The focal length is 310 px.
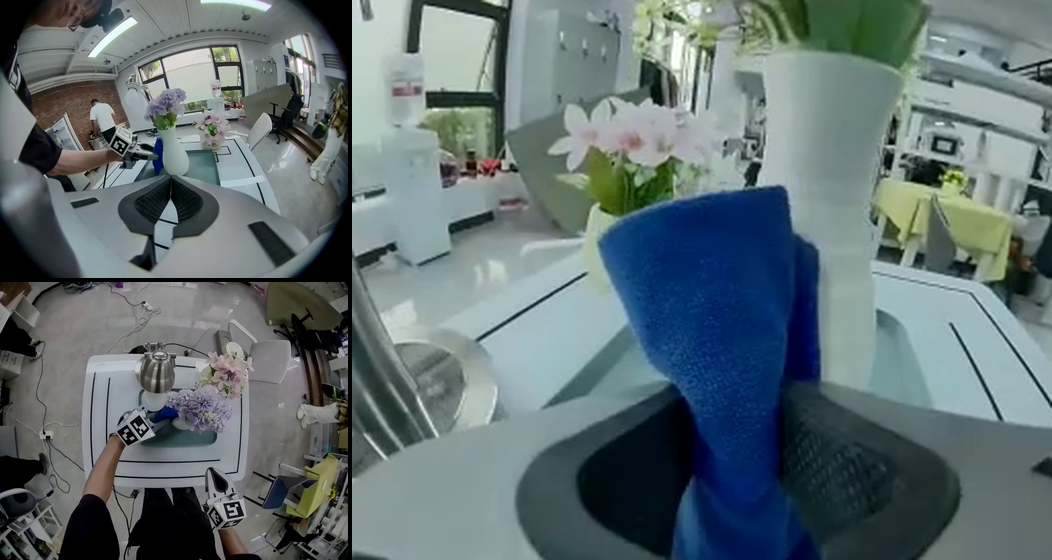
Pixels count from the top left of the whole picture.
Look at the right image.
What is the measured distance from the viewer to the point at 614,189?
0.913 ft

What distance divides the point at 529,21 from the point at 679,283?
10.692 ft

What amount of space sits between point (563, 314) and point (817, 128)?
0.889 feet

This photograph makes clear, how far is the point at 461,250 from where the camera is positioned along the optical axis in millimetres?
1923

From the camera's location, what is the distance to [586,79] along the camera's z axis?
2.468 metres

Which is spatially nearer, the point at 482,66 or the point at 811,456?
the point at 811,456

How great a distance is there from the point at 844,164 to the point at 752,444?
0.101 metres

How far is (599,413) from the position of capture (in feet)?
0.260

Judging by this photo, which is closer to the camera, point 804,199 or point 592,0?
point 804,199

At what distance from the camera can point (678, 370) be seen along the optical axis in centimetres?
9.1

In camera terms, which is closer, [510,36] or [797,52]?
[797,52]

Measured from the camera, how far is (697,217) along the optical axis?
0.089 metres

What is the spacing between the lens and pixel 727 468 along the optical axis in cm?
9.5

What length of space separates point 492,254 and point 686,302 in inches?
92.90

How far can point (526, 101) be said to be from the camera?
90.64 inches

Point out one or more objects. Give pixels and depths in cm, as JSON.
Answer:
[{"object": "cloth", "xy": [727, 344], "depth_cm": 8.8}, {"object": "pot", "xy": [828, 201], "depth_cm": 10.7}]

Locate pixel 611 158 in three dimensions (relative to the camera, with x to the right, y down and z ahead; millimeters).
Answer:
(-82, -105, 255)

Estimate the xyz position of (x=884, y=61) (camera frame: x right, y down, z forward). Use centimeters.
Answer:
(6.2, -7.3, 7.8)
